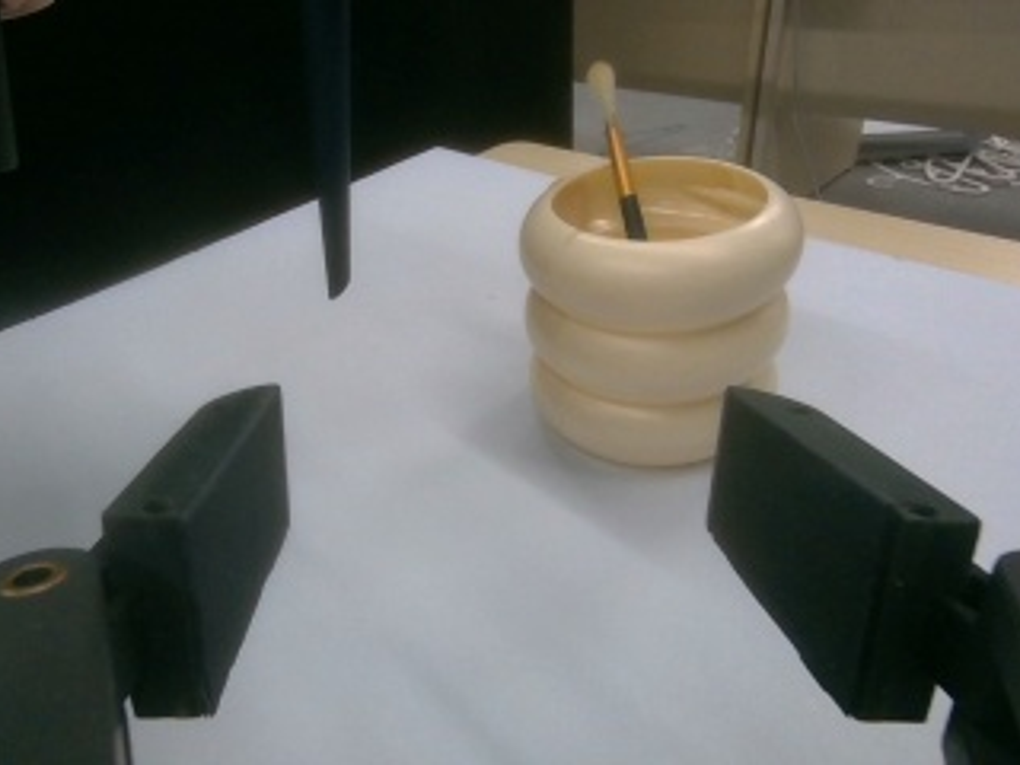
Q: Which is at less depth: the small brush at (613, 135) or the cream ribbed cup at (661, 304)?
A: cream ribbed cup
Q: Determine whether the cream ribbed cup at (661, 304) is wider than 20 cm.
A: no
